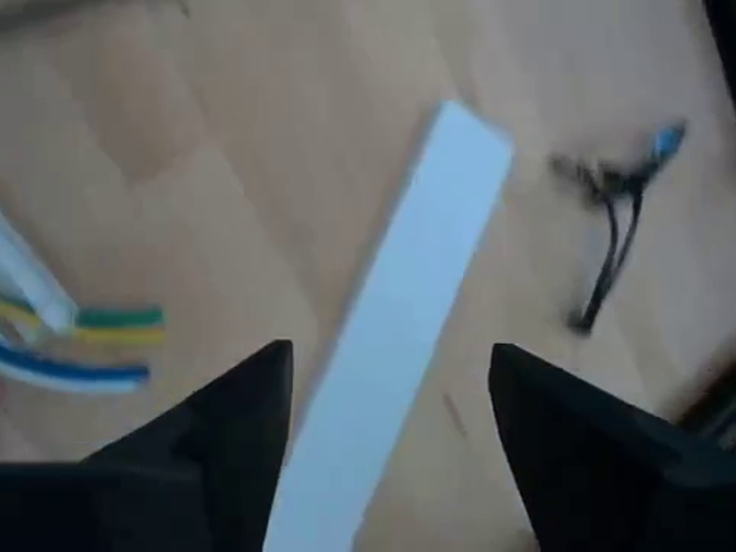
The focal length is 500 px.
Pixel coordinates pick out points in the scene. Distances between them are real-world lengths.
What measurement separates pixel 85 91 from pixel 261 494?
0.652 feet

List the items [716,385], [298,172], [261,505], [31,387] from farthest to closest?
[716,385], [298,172], [31,387], [261,505]

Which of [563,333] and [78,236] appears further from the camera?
[563,333]

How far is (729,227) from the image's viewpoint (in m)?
0.356

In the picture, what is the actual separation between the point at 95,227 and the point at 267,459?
16.7 centimetres

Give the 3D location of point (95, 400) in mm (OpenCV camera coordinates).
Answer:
(-115, 53, 205)

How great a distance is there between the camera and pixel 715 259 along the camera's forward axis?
1.147 feet

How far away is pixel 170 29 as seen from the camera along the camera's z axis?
0.719 feet

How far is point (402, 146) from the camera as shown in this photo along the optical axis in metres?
0.261

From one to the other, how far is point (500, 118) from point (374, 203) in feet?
0.307

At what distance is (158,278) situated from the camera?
0.706 feet

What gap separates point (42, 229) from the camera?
19.9 centimetres

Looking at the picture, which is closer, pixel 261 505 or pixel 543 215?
pixel 261 505

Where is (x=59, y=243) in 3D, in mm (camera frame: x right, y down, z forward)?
(-129, -14, 201)

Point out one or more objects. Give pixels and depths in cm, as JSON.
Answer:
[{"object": "white strip", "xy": [411, 292], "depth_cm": 25.8}]

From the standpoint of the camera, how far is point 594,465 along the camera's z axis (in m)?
0.068

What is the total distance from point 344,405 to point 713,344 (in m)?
0.270

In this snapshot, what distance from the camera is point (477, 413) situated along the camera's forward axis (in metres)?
0.276
